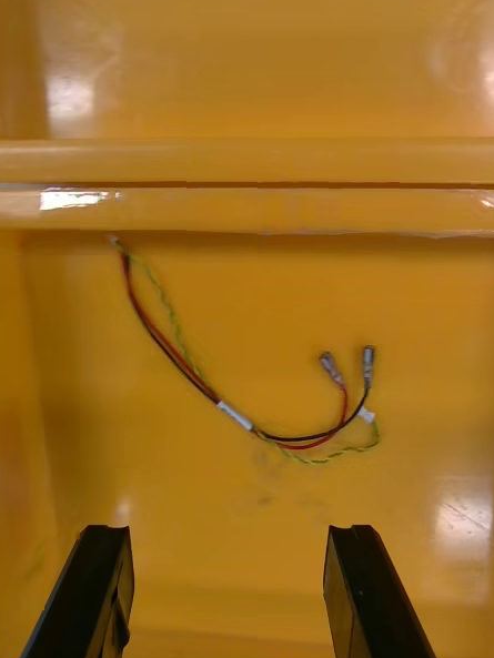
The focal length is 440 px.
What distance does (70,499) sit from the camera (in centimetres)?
27.2

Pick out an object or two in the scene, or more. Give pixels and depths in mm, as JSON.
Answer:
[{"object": "bin", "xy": [241, 162], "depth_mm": 154}]

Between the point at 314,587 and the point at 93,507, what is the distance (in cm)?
14.8

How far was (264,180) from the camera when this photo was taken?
155 mm

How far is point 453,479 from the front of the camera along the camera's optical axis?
251 mm

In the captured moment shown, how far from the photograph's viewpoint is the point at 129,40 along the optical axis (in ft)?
0.661

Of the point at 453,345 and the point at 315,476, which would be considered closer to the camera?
the point at 453,345

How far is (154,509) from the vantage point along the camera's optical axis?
0.269m

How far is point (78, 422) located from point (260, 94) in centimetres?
20.4

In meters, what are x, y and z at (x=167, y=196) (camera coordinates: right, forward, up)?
(-0.029, 0.159, 0.048)

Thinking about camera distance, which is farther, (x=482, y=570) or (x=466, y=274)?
(x=482, y=570)

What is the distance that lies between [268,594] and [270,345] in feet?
0.549

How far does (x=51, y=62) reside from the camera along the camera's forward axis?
20.6 centimetres

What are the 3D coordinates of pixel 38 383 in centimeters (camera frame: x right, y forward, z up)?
(-12.3, 25.2, -3.2)

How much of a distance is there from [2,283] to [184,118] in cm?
12.6

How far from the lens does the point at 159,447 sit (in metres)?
0.258

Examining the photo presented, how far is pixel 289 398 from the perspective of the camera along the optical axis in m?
0.244

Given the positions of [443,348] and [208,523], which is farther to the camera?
[208,523]
